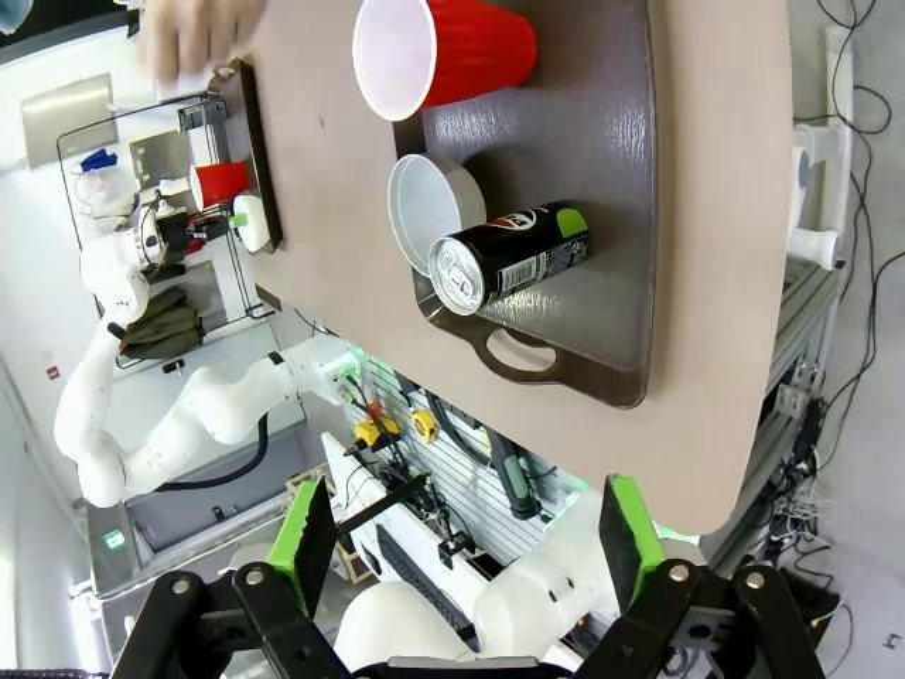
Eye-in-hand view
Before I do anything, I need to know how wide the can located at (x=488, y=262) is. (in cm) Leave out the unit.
4.9
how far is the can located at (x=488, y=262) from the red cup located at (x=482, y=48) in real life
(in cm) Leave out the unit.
14.5
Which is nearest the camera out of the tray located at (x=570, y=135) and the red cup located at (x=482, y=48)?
red cup
